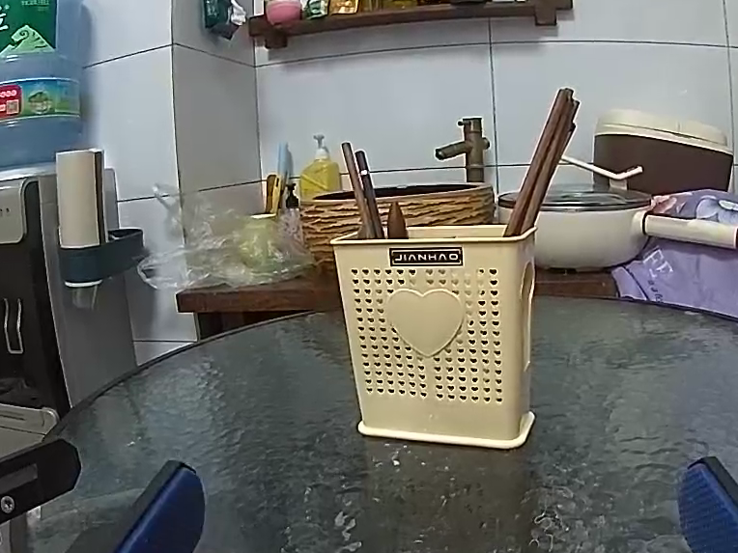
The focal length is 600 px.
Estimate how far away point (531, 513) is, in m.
0.344
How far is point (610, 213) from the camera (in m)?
0.945
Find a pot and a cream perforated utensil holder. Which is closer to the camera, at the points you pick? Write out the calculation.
Pot: pixel (571, 234), depth ~ 96.3 cm
Cream perforated utensil holder: pixel (440, 330), depth ~ 41.8 cm
Depths: 41.8 < 96.3
Closer to the camera: cream perforated utensil holder
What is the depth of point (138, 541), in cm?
8.1
